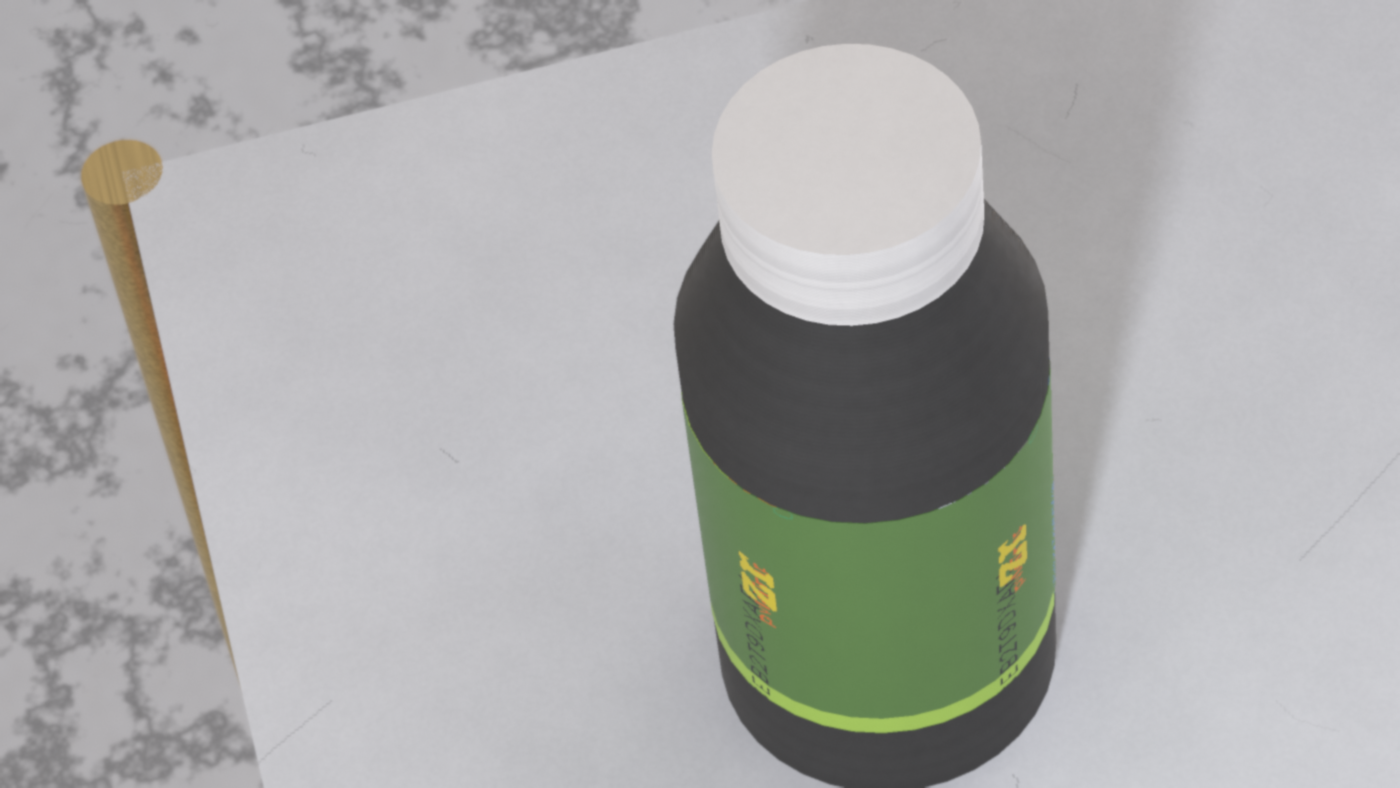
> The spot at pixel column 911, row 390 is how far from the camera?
From the lens, the spot at pixel column 911, row 390 is about 49.6 cm away.
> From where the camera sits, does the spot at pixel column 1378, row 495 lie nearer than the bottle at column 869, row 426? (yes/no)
no
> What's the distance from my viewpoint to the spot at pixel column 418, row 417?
In camera coordinates, the spot at pixel column 418, row 417 has a depth of 60.0 cm.
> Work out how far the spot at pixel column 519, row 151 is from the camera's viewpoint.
In this image, the depth of the spot at pixel column 519, row 151 is roughly 62.5 cm.
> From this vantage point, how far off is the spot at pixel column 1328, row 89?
Relative to the camera, the spot at pixel column 1328, row 89 sits at a depth of 62.0 cm.
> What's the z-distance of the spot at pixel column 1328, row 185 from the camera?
The spot at pixel column 1328, row 185 is at a depth of 61.0 cm.
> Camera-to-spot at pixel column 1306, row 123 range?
The scene depth at the spot at pixel column 1306, row 123 is 61.7 cm.
